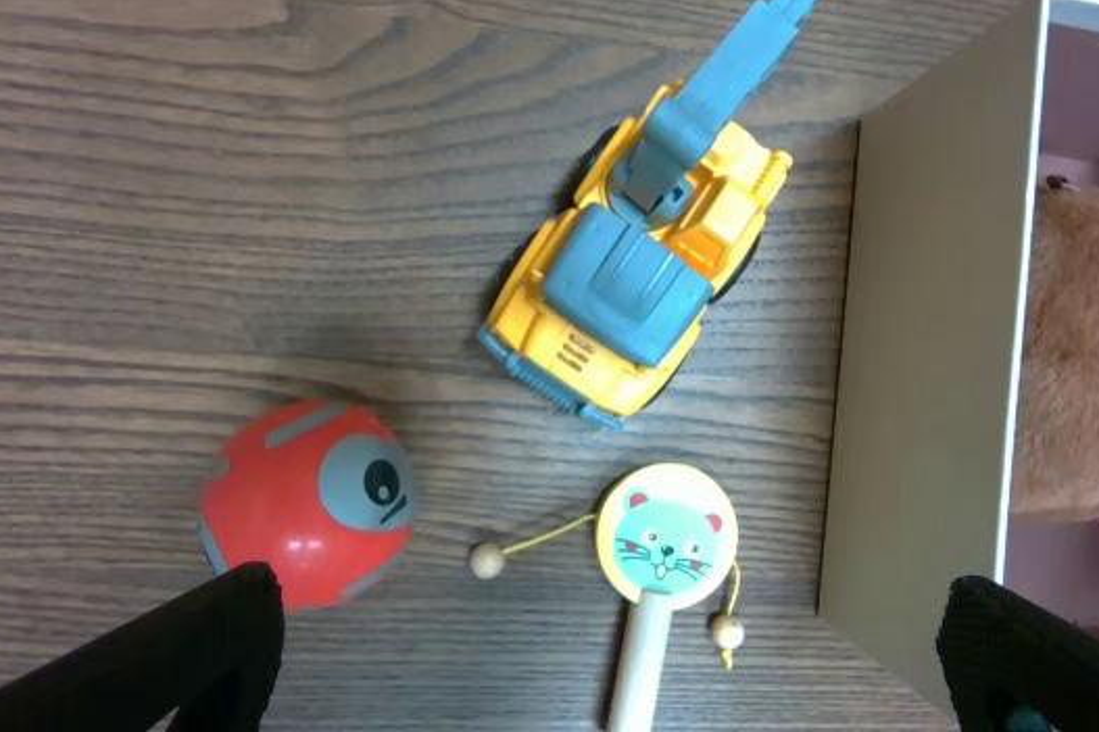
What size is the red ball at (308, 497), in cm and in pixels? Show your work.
Actual span ≈ 5.5 cm
Edge pixels: (308, 403), (308, 607)
Span in the image = 607 - 403 = 204 px
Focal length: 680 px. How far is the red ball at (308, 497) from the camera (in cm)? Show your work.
Depth = focal length * actual span / span in the image = 680 * 5.5 / 204 = 18.3 cm
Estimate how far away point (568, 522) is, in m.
0.241
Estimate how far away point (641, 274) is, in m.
0.176
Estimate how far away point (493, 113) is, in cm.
24.1
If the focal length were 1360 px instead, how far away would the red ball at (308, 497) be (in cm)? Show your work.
Depth = focal length * actual span / span in the image = 1360 * 5.5 / 204 = 36.7 cm
